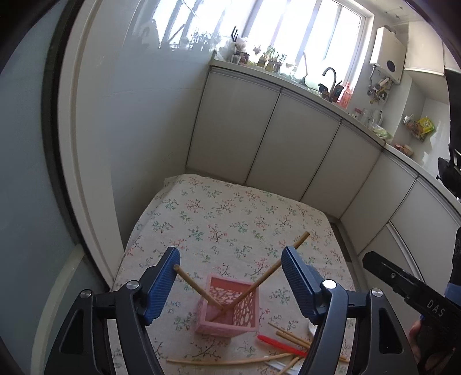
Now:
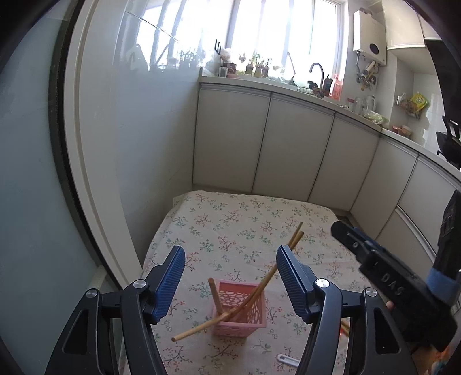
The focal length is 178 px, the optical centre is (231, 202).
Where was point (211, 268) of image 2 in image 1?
[198, 259]
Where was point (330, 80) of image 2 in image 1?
[341, 87]
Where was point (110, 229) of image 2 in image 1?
[94, 203]
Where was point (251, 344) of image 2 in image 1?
[236, 346]
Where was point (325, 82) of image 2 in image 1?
[335, 88]
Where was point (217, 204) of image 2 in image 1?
[210, 191]
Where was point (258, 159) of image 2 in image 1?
[257, 152]
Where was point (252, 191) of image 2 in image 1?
[246, 183]
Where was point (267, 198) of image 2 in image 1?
[263, 192]
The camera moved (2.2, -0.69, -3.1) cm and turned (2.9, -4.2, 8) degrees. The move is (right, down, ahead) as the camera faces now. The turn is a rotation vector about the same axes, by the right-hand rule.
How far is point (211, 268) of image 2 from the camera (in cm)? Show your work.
In image 1: (198, 259)
Lens distortion: small
Without the rotation = (198, 259) rotated by (-2.9, 4.2, -8) degrees = (220, 272)
Disparity in x = 220 - 211 = 9 px, too small to triangulate
Depth by eye ≈ 38.9 cm
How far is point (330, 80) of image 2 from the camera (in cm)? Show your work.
In image 1: (341, 87)
Lens distortion: too large to triangulate
Depth by eye ≈ 109.7 cm
